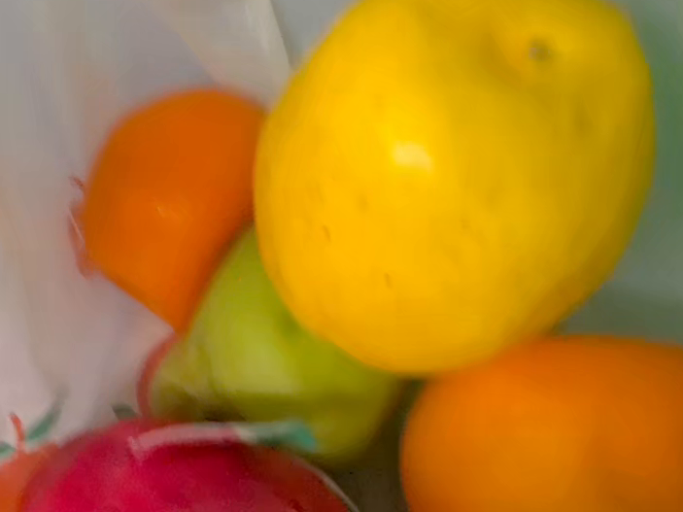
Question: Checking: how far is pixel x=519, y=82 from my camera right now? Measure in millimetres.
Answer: 134 millimetres

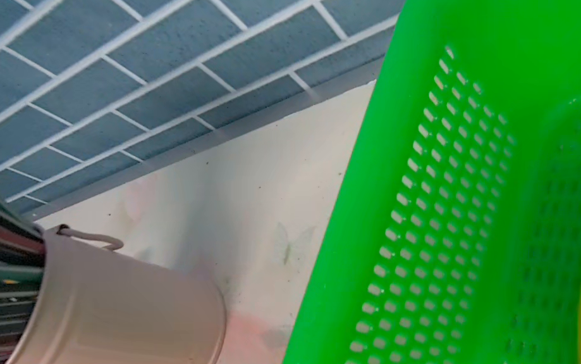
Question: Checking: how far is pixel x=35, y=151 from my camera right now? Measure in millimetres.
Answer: 590 millimetres

